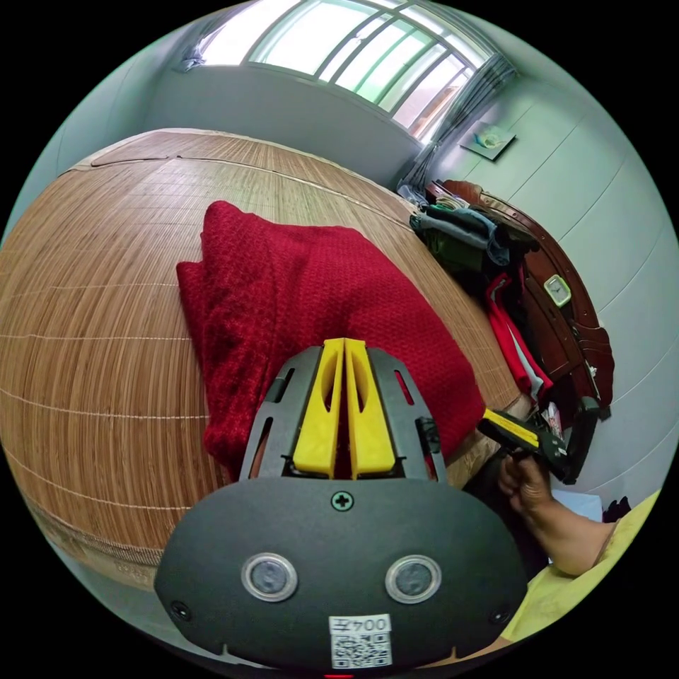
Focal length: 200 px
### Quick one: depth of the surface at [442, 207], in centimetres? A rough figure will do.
~114 centimetres

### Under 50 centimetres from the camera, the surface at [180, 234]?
Yes

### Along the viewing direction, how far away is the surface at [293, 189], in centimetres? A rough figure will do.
~49 centimetres

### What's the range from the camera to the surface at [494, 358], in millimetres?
~590 millimetres

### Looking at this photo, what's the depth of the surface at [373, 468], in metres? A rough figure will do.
~0.06 metres

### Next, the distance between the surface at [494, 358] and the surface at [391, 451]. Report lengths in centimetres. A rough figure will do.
~75 centimetres

